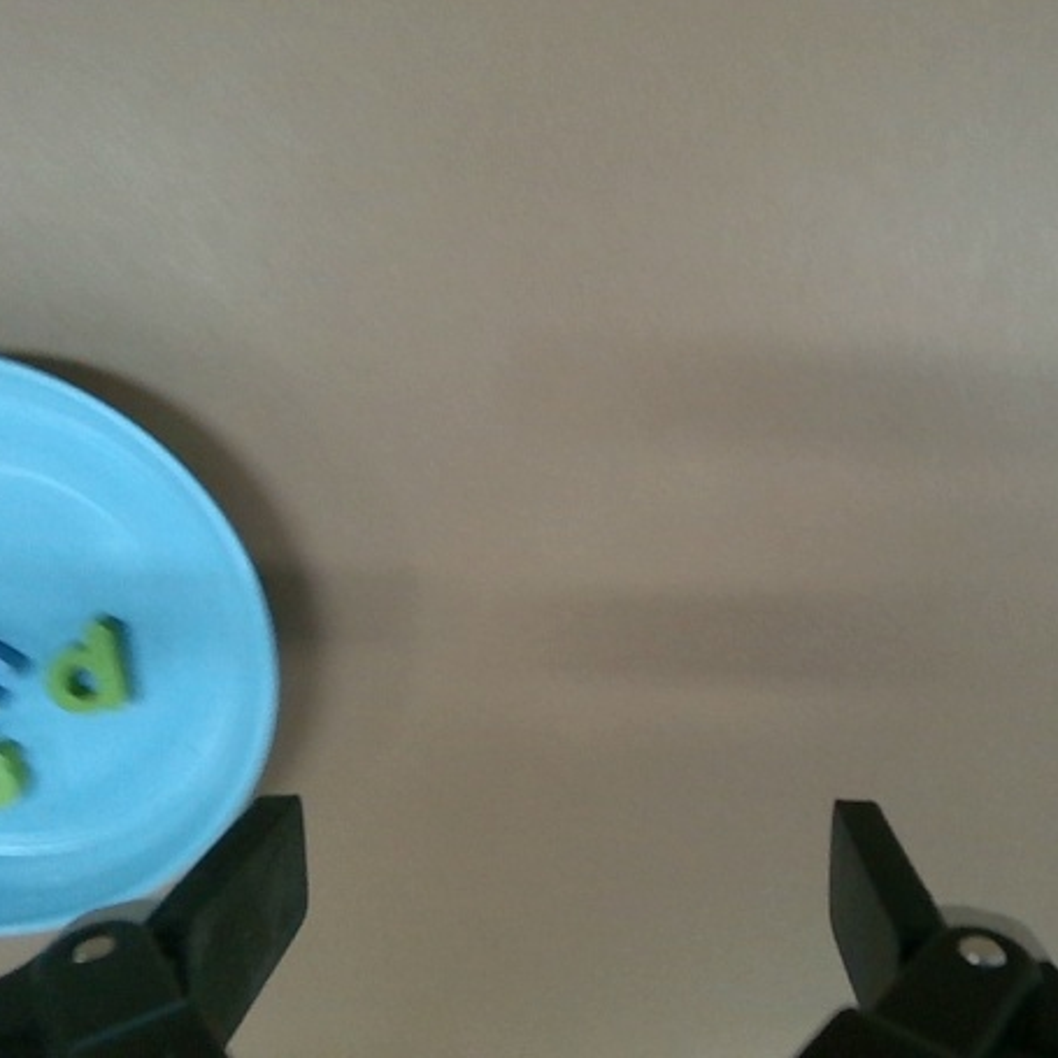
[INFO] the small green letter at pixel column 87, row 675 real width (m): 0.025
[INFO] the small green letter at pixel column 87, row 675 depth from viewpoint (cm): 30.8
